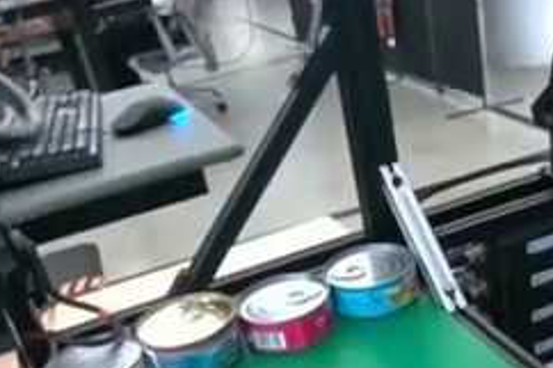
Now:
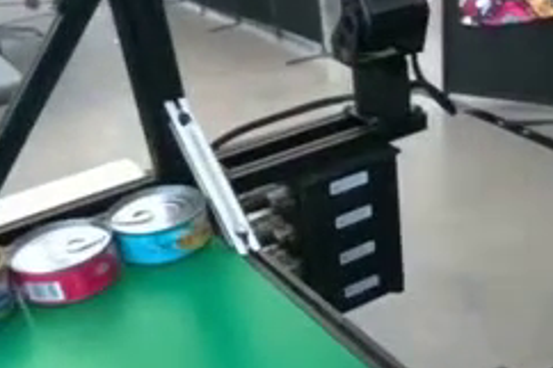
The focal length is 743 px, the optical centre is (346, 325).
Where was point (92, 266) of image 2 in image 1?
[311, 318]
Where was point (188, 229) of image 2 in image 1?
[399, 286]
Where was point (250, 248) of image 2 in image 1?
[456, 305]
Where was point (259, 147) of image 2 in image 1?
[458, 207]
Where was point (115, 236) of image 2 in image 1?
[331, 290]
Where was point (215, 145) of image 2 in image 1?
[421, 205]
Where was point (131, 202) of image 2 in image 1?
[343, 258]
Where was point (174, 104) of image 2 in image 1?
[388, 167]
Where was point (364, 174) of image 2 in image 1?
out of view
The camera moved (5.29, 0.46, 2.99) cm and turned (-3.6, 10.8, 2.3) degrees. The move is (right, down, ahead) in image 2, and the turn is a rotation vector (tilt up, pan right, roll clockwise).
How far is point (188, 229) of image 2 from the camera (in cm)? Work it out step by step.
Same point in image 1: (399, 286)
Lens distortion: small
Without the rotation = (399, 286) rotated by (3.6, -10.8, -2.3) degrees = (256, 239)
Parallax in x = 256 - 188 = 68 px
Pixels from centre = 256 - 346 = -90 px
Depth = (focal length × move right - pixels from centre × move ahead) / parallax = (743 × 5.29 - (-90) × 2.99) / 68 = (3930.47 - (-269.1)) / 68 = 4199.57 / 68 = 61.8 cm
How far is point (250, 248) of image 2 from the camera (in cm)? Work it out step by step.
Same point in image 1: (456, 305)
Lens distortion: small
Without the rotation = (456, 305) rotated by (3.6, -10.8, -2.3) degrees = (313, 257)
Parallax in x = 313 - 250 = 63 px
Pixels from centre = 313 - 346 = -33 px
Depth = (focal length × move right - pixels from centre × move ahead) / parallax = (743 × 5.29 - (-33) × 2.99) / 63 = (3930.47 - (-98.67)) / 63 = 4029.14 / 63 = 64.0 cm
